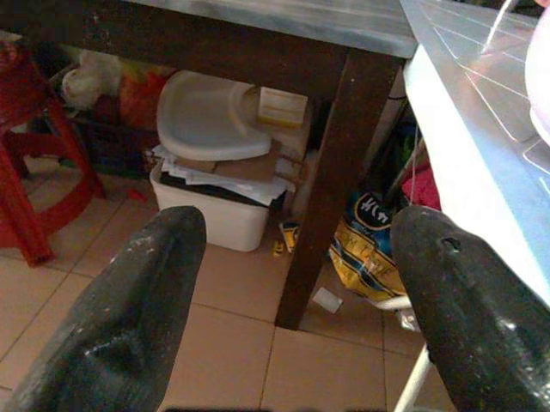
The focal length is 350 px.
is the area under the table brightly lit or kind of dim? kind of dim
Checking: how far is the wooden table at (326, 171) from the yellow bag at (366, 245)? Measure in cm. Roughly 39.9 centimeters.
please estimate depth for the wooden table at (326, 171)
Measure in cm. Roughly 50.8 centimeters.
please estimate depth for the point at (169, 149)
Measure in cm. Roughly 85.6 centimeters.
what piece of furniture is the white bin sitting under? the table
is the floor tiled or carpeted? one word tiled
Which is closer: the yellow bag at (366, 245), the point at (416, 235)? The point at (416, 235).
